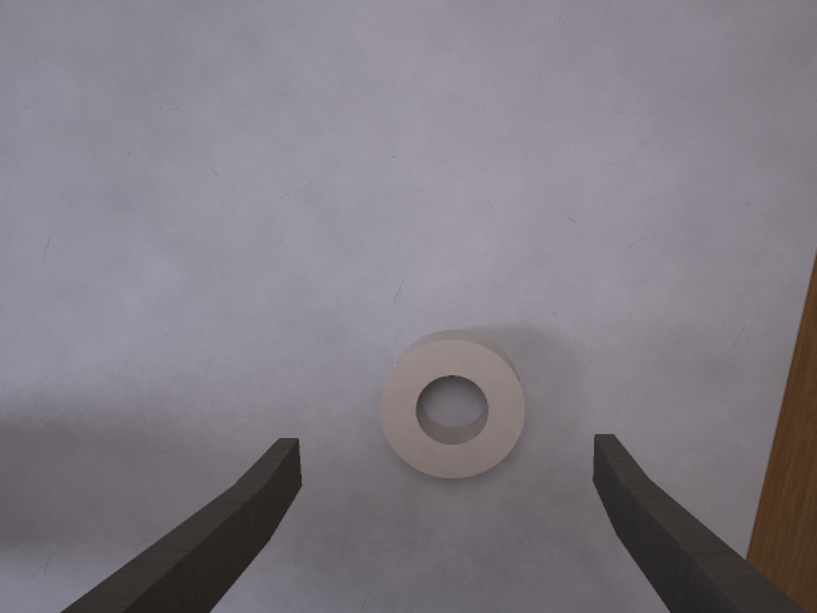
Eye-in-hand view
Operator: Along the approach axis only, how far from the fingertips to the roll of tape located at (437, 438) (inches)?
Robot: About 2.8 inches along the axis.
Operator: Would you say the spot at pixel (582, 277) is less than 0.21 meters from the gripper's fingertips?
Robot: Yes.
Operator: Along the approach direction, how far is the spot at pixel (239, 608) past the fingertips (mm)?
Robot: 86 millimeters ahead.
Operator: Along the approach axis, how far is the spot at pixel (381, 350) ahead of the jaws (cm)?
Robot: 8.7 centimeters in the pointing direction.
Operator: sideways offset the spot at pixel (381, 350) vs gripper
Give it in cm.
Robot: Roughly 3.5 centimeters to the left.
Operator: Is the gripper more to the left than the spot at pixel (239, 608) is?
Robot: No.
